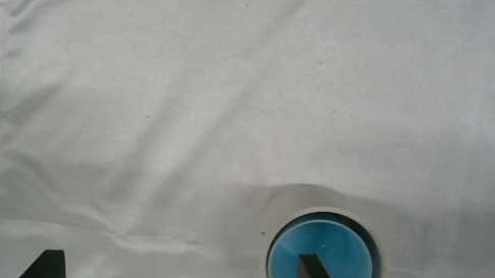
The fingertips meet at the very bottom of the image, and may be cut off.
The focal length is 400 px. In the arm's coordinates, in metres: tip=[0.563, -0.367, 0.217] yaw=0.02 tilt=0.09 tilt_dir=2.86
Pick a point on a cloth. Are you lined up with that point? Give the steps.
Cloth: at (184, 46)
Going straight down, the gripper lands at: (215, 172)
Offset right in the picture: about -0.027 m
Offset up in the picture: about 0.122 m
Picture right, in the arm's axes = (cos(yaw), sin(yaw)) = (cos(0.02), sin(0.02)) = (1.000, 0.020)
Picture up, in the arm's axes = (-sin(yaw), cos(yaw)) = (-0.020, 1.000)
Move = offset right * picture right + offset up * picture up = -0.027 * (1.000, 0.020) + 0.122 * (-0.020, 1.000) = (-0.029, 0.121) m
Target = tip + move = (0.563, -0.367) + (-0.029, 0.121) = (0.534, -0.246) m
Distance to move = sqrt((-0.029)^2 + 0.121^2) = 0.124 m
Lined up (within 0.02 m)? 0.124 >= 0.02, so no
